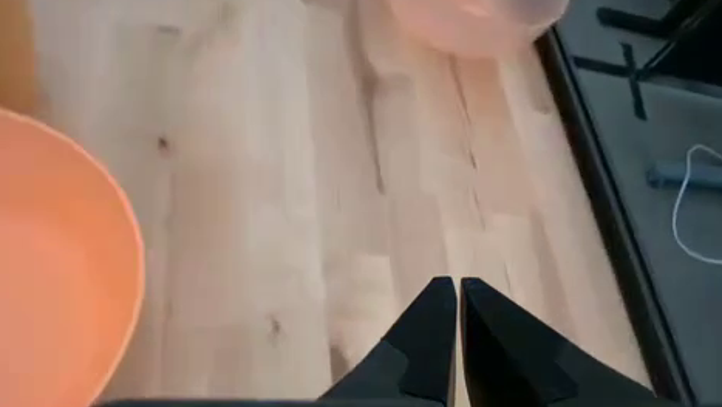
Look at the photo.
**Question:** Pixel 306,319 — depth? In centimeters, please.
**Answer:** Estimated at 29.2 cm.

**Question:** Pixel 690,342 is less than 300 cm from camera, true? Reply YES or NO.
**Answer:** YES.

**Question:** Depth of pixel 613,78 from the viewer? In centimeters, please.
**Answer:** I'd estimate 200.1 cm.

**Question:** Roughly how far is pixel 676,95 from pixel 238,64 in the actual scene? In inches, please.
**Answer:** I get 90.4 in.

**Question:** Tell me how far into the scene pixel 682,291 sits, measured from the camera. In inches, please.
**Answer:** 59.7 in, roughly.

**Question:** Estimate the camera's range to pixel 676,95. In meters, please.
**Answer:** 2.083 m, roughly.

